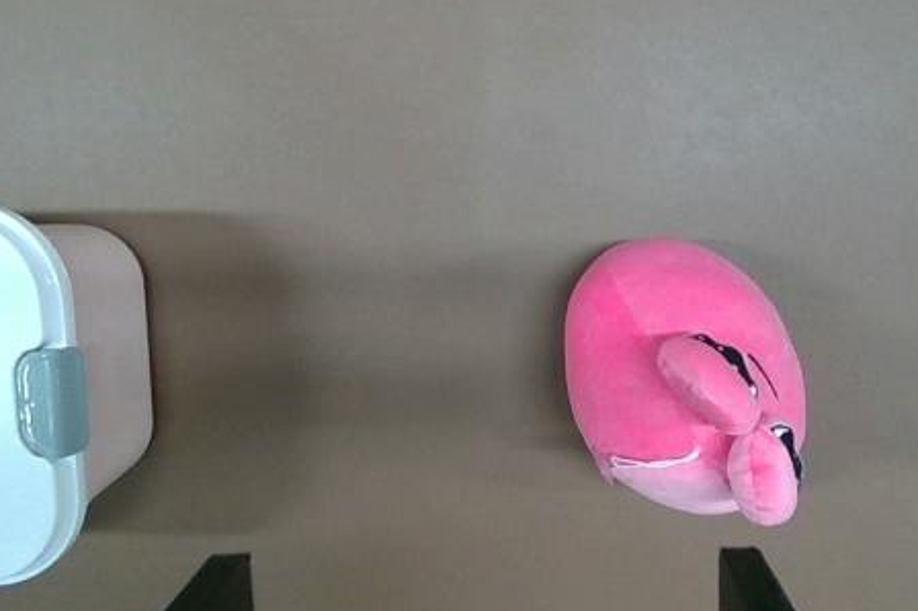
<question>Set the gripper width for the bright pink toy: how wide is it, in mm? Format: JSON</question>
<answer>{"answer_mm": 145}</answer>
